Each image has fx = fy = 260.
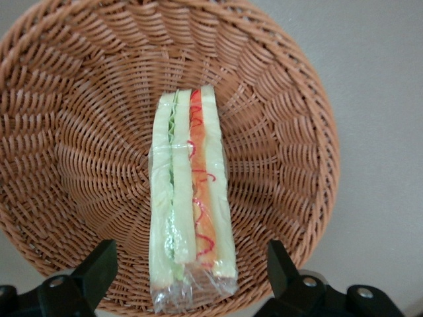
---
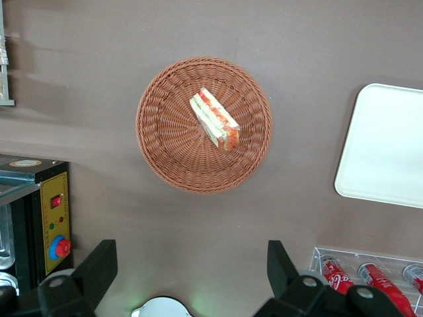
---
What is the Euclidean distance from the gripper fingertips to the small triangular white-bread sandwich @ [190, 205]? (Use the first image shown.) 2.8 cm.
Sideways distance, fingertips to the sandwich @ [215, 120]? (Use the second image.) Right 1.8 cm.
